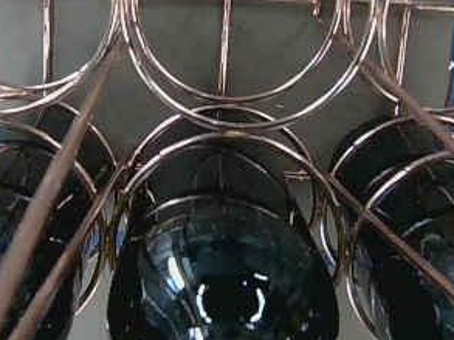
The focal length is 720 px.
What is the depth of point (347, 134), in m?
0.36
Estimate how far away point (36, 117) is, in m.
0.29
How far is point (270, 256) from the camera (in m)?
0.20
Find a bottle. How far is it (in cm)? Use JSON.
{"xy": [223, 317], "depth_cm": 18.8}
